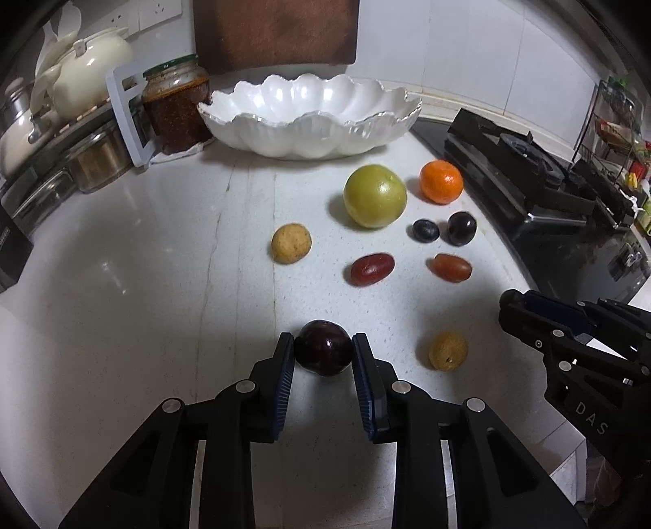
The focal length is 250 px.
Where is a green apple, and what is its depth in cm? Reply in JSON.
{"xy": [374, 193], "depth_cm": 16.2}
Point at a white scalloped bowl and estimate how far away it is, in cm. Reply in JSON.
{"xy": [308, 116], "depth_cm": 17.1}
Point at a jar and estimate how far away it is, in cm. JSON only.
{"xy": [177, 85], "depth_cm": 20.8}
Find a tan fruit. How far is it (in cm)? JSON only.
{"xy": [448, 351], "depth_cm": 11.7}
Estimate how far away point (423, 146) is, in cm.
30.0
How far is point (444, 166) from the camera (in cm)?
19.9
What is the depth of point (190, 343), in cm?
13.6
